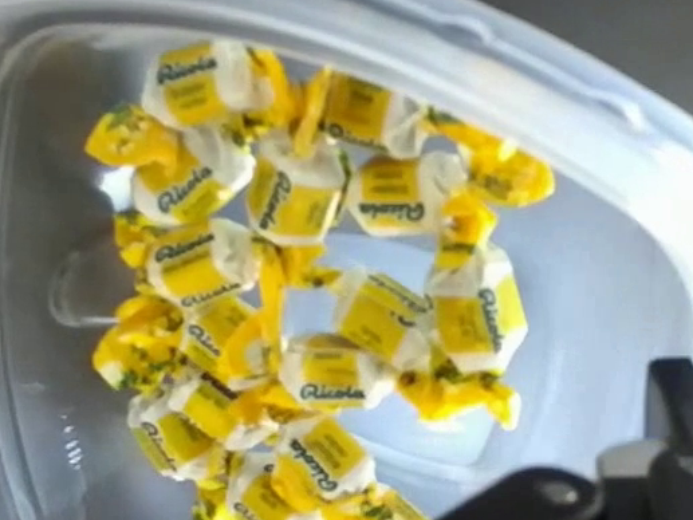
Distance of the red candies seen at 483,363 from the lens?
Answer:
I don't see the red candies anywhere in the frame.
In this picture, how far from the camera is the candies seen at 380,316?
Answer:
From the viewpoint of this photo, the candies seen at 380,316 are 215 millimeters away.
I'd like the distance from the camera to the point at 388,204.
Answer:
The camera depth at the point at 388,204 is 204 millimeters.
